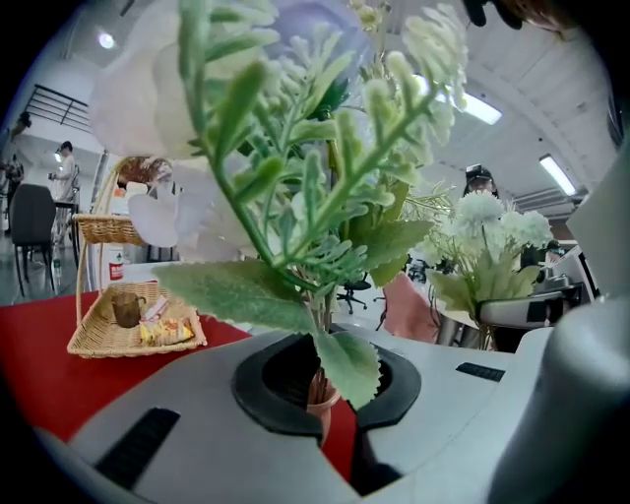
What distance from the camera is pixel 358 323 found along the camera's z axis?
1.84 m

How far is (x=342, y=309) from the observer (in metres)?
2.15
